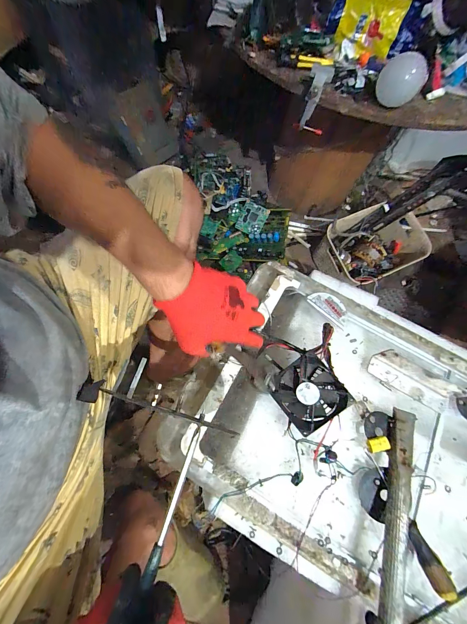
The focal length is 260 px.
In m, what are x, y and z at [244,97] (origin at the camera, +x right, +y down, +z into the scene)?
(0.036, -0.839, 1.018)

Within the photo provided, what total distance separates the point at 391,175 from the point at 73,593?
142.8cm

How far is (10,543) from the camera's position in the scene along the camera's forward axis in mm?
212

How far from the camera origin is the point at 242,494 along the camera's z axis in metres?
0.374

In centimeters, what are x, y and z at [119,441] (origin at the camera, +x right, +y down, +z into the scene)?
(-28.9, 32.1, 63.4)

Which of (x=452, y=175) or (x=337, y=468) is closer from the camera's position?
(x=337, y=468)

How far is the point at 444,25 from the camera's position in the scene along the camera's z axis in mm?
452

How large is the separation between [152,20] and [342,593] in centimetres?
141.3

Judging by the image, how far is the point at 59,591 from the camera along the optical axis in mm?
264

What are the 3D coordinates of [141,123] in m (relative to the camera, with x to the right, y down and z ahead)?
(-0.331, -0.670, 0.903)

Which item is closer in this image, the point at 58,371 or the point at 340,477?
the point at 58,371

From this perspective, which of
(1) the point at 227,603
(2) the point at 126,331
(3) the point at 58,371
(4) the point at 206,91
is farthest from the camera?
(4) the point at 206,91

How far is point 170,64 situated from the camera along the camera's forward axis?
1.082 metres

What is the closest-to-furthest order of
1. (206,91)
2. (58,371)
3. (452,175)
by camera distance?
(58,371) → (452,175) → (206,91)

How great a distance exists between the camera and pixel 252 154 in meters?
1.020

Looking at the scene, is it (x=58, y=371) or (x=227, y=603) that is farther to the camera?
(x=227, y=603)

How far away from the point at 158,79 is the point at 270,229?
99.9 cm

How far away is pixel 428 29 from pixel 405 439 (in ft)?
2.202

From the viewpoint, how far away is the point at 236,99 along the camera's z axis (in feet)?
3.403

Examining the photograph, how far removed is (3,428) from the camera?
213 millimetres

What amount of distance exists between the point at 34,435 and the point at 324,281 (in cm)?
50.8

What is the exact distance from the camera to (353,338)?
0.485m

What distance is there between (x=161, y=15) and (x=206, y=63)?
0.822 ft
